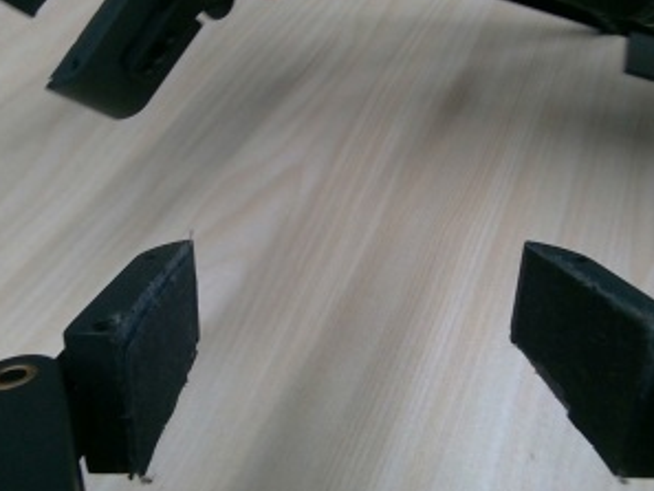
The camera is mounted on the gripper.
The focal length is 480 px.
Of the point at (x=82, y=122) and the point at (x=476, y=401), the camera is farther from the point at (x=82, y=122).
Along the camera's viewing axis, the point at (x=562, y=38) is thirty-three centimetres out.
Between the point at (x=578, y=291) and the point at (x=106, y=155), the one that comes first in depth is the point at (x=578, y=291).
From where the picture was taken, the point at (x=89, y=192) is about twenty-three centimetres away.
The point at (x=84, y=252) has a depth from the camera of twenty-one centimetres.
